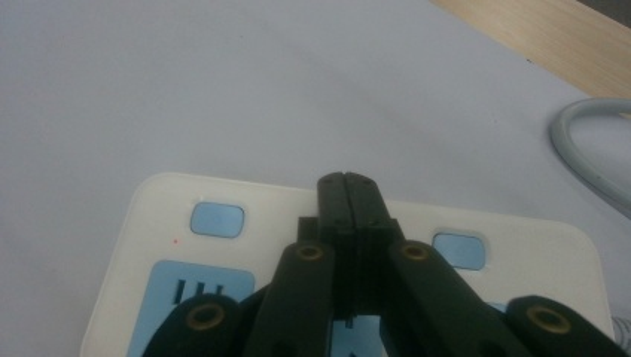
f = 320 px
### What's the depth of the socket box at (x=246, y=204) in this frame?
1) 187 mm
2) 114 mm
2) 114 mm

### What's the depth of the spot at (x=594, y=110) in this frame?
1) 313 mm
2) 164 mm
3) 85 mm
2) 164 mm

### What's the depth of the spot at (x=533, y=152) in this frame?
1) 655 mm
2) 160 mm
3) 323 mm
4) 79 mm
2) 160 mm

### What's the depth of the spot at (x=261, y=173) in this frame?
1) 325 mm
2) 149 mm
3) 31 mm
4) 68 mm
2) 149 mm

